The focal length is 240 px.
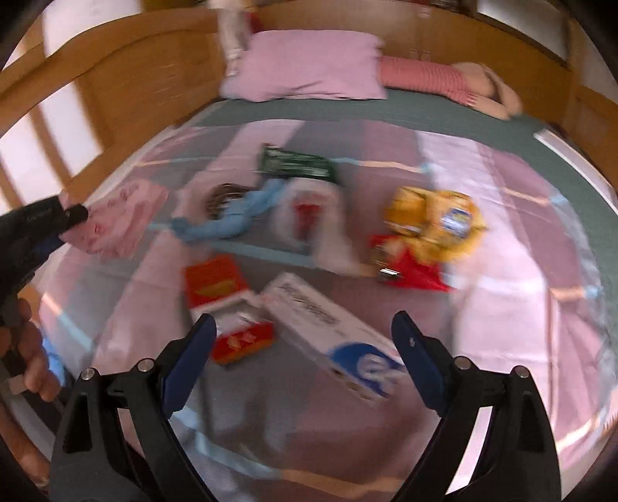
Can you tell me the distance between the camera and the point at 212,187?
0.352m

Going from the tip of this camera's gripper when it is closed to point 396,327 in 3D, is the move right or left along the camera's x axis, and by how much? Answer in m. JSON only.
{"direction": "right", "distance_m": 0.043}

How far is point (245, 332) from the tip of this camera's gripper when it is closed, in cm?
7.9

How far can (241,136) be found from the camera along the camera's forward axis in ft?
1.571

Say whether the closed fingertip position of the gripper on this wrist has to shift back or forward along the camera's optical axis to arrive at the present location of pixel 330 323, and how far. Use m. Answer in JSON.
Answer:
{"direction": "forward", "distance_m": 0.052}

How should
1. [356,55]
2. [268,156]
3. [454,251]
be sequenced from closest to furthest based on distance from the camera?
[454,251], [268,156], [356,55]

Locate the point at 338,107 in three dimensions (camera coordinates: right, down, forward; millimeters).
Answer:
(90, -394, 566)

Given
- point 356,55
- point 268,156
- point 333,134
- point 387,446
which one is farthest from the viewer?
point 356,55

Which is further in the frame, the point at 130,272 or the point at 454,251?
the point at 130,272

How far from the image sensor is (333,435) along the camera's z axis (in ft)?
0.463

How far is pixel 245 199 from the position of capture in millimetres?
294

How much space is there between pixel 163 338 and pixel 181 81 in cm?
81.6

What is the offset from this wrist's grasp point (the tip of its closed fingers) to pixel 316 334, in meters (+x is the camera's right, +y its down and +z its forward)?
(0.007, 0.029, 0.049)

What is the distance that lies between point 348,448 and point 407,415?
2.07 inches

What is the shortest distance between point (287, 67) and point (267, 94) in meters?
0.122

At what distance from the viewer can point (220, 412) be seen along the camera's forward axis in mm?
155

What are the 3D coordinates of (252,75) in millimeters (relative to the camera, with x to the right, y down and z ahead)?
(-183, -593, 631)

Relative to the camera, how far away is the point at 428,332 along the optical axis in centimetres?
18.4

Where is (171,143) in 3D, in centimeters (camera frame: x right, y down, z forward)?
(-37.4, -29.7, 53.5)

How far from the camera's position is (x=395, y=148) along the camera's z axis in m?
0.390

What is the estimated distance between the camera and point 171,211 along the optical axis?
1.086 feet

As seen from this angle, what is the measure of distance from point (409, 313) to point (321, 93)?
682 millimetres

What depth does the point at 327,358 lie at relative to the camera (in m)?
0.168

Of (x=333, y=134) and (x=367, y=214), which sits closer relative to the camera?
(x=367, y=214)

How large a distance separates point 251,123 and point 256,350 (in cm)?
53.5

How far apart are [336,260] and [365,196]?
0.127 metres

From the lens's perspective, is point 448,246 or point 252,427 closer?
point 252,427
